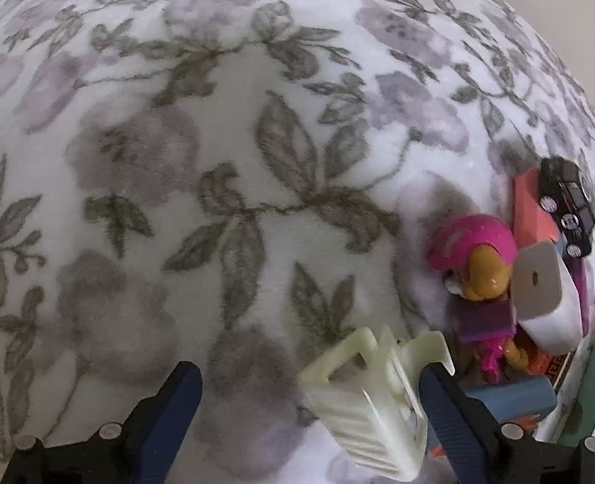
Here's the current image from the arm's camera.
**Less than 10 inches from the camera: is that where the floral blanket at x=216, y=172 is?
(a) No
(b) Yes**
(b)

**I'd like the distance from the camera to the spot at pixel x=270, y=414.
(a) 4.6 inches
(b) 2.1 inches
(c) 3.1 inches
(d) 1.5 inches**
(a)

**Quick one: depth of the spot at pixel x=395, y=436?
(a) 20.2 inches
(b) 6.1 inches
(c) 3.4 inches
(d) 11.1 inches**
(c)

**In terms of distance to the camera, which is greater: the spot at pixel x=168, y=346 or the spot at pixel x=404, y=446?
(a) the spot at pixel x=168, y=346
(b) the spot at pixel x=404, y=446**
(a)

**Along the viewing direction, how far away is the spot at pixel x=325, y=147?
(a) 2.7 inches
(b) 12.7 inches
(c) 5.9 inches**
(c)

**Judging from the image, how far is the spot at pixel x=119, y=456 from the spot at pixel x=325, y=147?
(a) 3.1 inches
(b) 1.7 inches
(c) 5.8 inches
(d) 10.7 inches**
(c)

